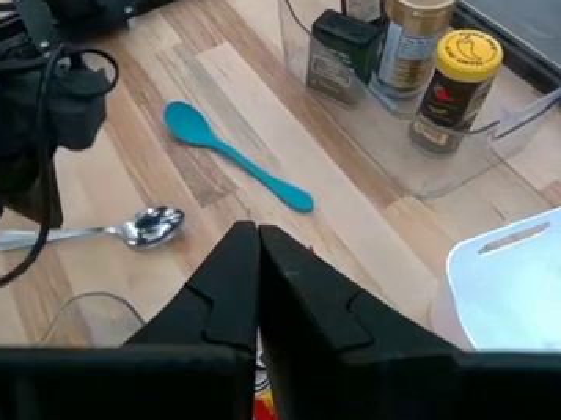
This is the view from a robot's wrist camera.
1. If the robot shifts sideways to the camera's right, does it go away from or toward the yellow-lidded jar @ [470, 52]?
Toward.
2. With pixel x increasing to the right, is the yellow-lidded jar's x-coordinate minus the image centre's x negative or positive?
Positive.
